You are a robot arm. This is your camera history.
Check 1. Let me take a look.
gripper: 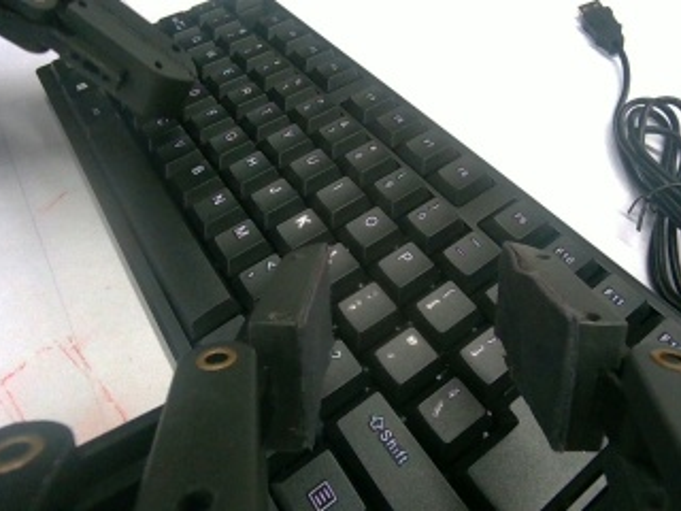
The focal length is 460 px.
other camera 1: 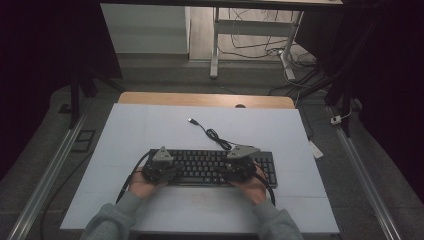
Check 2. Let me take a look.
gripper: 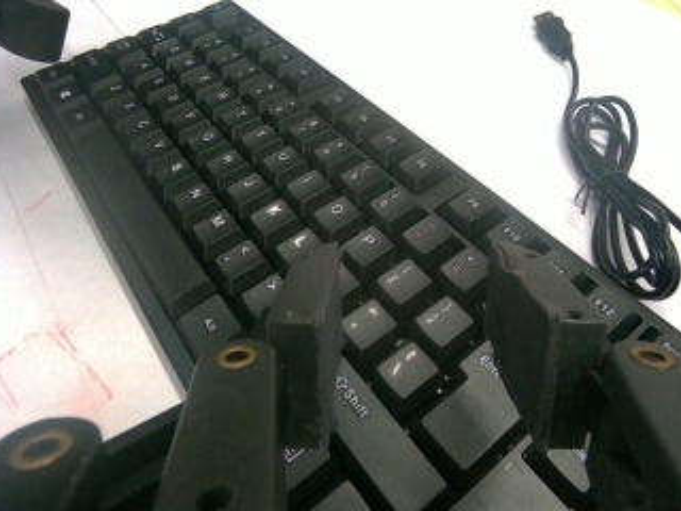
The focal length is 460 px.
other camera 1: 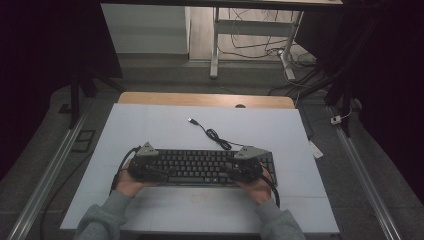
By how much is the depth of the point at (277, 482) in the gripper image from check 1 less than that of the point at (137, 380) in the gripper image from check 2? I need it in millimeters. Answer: 46 millimetres.
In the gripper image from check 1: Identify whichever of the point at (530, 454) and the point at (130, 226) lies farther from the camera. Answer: The point at (130, 226).
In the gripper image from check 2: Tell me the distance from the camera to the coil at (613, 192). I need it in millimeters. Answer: 180 millimetres.
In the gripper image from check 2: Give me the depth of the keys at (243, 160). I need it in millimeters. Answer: 194 millimetres.
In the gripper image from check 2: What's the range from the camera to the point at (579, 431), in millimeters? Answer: 72 millimetres.
